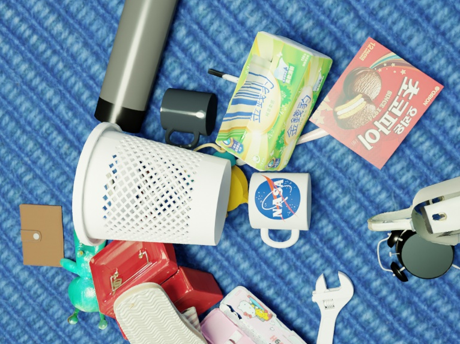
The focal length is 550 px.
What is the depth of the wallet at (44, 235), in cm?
105.4
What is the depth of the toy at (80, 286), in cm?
101.5
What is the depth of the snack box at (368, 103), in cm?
85.2
